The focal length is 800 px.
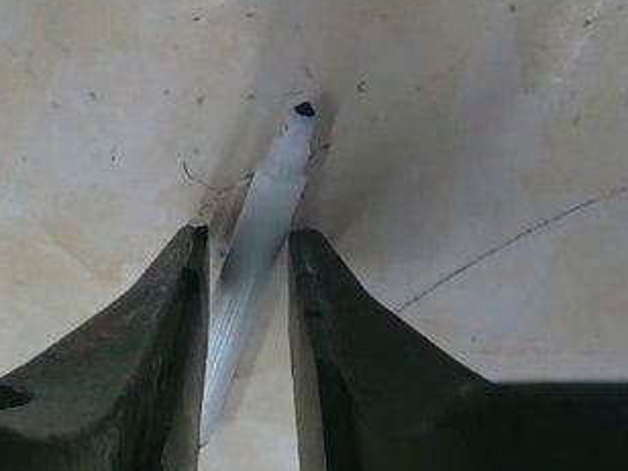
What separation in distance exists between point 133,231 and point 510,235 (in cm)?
7.1

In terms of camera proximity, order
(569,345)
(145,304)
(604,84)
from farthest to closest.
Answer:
(569,345) → (604,84) → (145,304)

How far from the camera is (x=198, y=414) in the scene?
0.140m

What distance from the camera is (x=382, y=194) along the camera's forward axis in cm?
14.5

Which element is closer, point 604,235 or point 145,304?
point 145,304

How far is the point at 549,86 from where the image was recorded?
13.1cm

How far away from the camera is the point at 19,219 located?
0.515 ft

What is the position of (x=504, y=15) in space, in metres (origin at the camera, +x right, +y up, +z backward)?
(0.030, 0.035, -0.126)

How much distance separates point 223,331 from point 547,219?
0.211ft

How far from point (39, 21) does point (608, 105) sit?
3.85 inches

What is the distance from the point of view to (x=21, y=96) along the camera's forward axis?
0.143 meters

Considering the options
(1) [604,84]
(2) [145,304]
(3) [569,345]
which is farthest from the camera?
(3) [569,345]

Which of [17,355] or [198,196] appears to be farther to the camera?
[17,355]

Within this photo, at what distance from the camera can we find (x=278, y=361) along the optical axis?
167 millimetres

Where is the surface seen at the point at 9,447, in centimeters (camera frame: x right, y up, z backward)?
(-1.6, -1.1, -4.2)

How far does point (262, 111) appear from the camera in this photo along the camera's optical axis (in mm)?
139

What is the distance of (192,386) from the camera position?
0.392ft

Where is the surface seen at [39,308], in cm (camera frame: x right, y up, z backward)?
(-5.8, -1.5, -16.8)

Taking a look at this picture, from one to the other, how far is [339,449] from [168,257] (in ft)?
0.194

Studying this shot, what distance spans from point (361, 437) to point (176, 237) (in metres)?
0.081

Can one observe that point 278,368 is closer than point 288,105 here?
No

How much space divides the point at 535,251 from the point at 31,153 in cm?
9.5

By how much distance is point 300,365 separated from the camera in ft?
0.459
